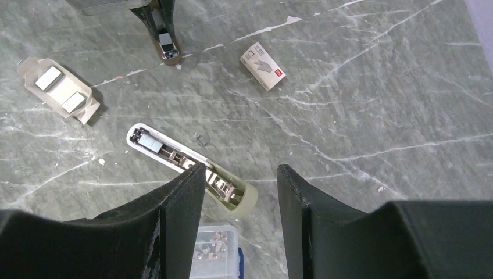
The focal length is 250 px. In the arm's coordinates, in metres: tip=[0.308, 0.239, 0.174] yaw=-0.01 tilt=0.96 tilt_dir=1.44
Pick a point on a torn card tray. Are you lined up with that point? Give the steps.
Torn card tray: at (52, 82)
Spot straight below the gripper: (223, 164)
Offset right in the picture ≈ -0.191 m
Offset up in the picture ≈ 0.090 m
Picture right, in the arm's axes = (cos(yaw), sin(yaw)) = (cos(-0.01), sin(-0.01)) = (1.000, -0.010)
Picture up, in the arm's axes = (-sin(yaw), cos(yaw)) = (0.010, 1.000)
Move = offset right × picture right + offset up × picture up = -0.191 × (1.000, -0.010) + 0.090 × (0.010, 1.000) = (-0.190, 0.092) m
Goal = tip + move = (0.308, 0.239) + (-0.190, 0.092) = (0.118, 0.331) m
Distance to move = √((-0.190)² + 0.092²) = 0.211 m
Lined up (within 0.02 m)? 0.211 ≥ 0.02, so no
